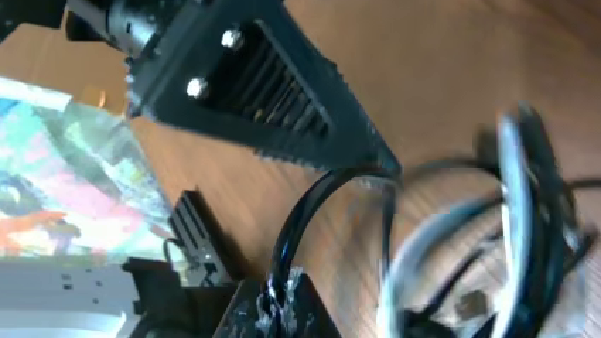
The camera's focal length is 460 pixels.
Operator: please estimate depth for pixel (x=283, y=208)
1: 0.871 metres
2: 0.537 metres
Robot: 2
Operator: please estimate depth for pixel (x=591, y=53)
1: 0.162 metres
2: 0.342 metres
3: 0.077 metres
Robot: 2
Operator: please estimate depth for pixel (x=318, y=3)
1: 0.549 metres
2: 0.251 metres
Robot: 1
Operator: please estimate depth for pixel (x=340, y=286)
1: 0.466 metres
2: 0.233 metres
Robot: 1
